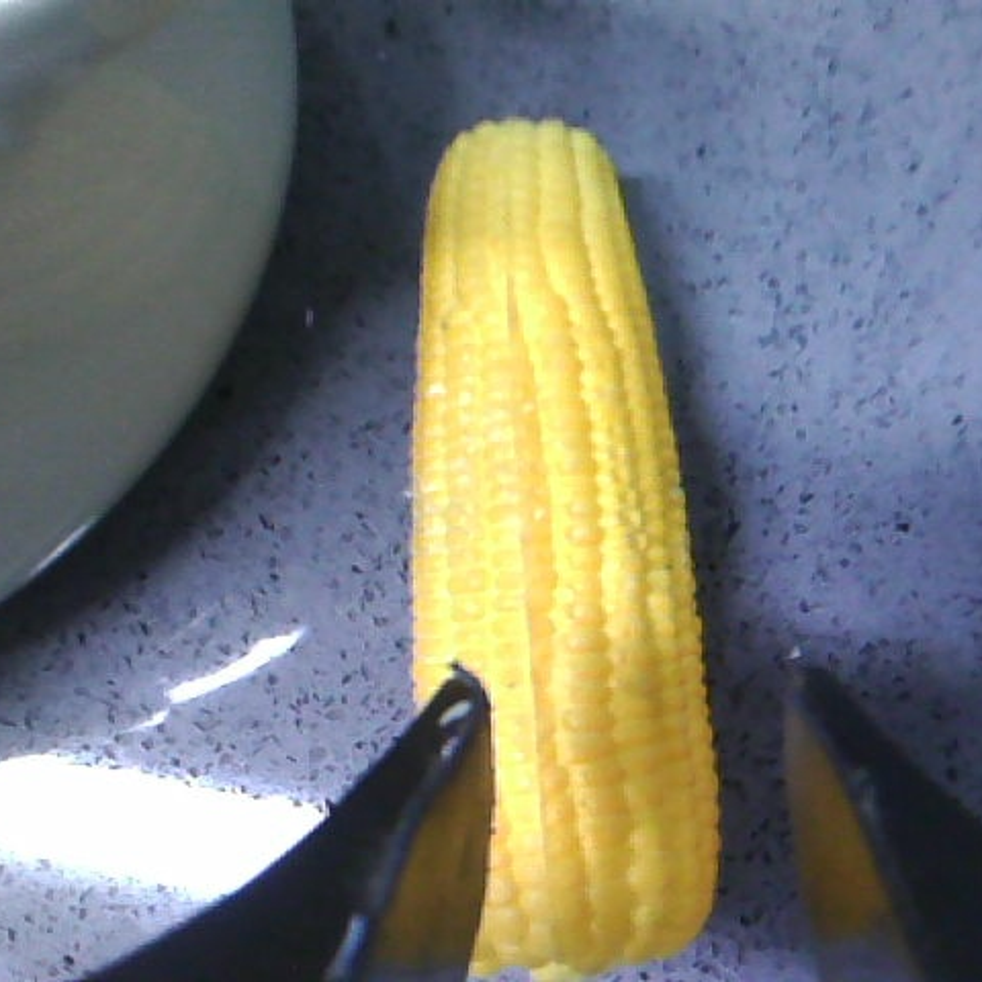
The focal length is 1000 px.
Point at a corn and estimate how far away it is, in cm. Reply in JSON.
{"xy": [551, 537], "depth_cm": 16.3}
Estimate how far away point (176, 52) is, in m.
0.157
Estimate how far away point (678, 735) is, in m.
0.162
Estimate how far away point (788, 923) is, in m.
0.191
